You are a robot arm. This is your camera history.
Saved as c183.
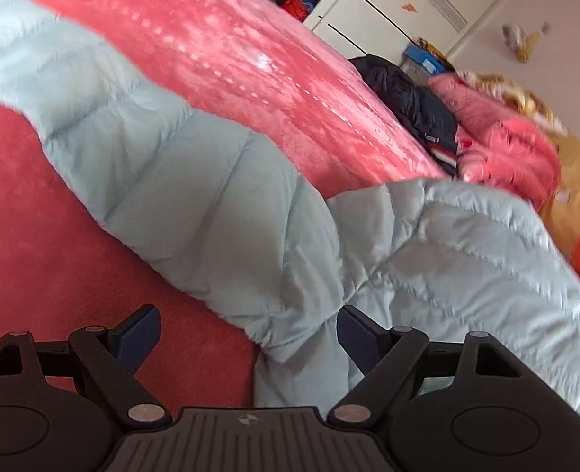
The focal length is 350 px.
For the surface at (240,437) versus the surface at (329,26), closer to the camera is the surface at (240,437).
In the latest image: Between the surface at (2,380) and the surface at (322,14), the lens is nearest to the surface at (2,380).
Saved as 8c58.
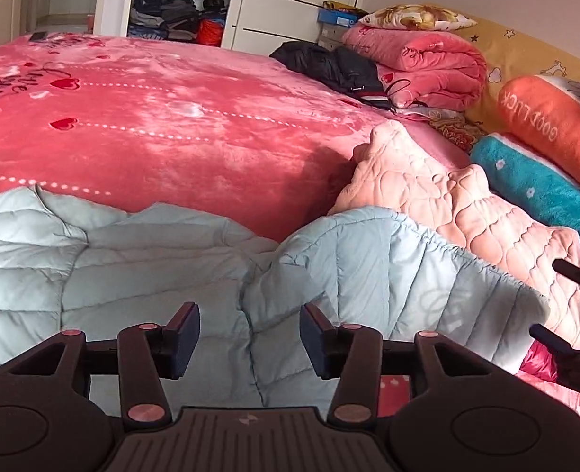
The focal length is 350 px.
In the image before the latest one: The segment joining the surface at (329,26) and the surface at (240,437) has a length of 231.1 cm.
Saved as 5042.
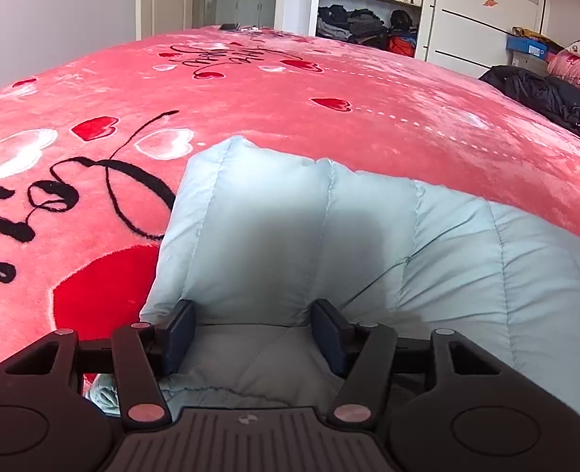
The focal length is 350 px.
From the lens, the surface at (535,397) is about 5.7 cm away.
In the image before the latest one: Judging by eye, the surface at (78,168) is 39.4 cm from the camera.
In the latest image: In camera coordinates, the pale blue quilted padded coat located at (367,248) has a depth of 15.1 cm.
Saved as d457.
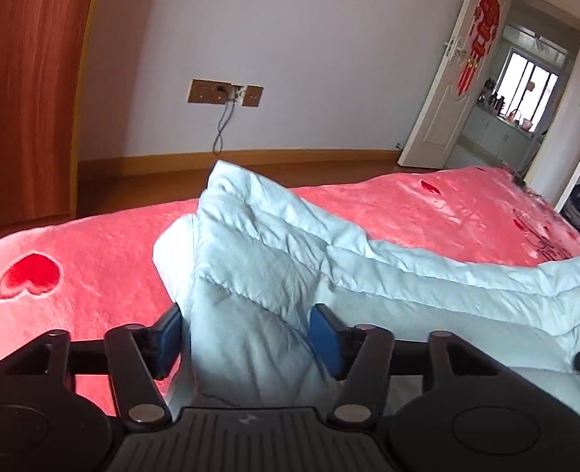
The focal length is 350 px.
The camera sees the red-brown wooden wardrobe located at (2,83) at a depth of 42.8 cm.
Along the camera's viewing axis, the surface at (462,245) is 43.7 cm out.
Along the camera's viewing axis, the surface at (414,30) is 168.7 cm out.
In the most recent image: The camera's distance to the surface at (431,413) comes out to 6.0 cm.
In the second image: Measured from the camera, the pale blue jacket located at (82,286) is 22.4 cm away.
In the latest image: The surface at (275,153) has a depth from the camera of 165.2 cm.
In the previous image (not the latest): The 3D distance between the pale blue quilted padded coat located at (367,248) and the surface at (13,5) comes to 178.5 cm.
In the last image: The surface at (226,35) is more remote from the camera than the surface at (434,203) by 54.6 cm.
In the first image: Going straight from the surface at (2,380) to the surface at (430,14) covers 247.9 cm.
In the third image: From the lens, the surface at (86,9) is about 142.7 cm away.
